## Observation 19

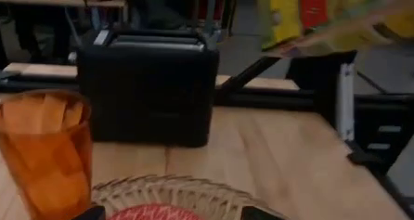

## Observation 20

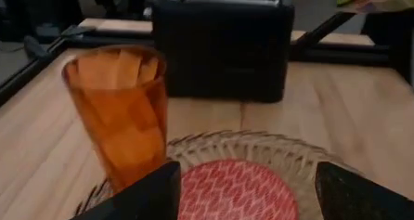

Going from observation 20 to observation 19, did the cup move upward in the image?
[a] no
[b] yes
a
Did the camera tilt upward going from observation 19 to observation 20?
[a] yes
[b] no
b
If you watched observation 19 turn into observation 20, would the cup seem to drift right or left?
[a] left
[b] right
b
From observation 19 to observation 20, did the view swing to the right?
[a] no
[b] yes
a
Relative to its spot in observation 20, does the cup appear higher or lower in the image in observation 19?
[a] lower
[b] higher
a
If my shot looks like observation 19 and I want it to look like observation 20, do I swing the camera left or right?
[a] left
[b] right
a
